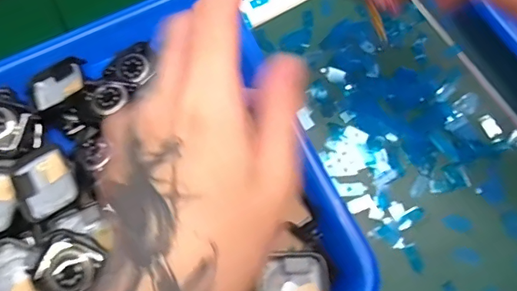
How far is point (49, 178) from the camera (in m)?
0.296
